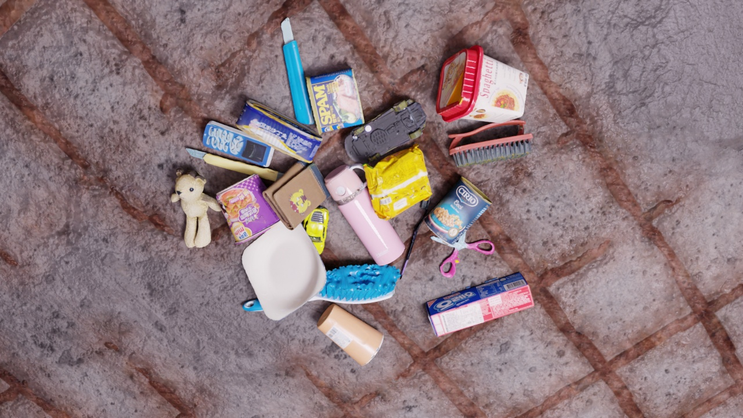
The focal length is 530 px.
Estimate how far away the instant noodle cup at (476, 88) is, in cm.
90.2
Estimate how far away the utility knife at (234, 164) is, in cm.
97.7
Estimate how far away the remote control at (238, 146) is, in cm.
95.9
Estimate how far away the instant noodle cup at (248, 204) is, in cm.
96.6
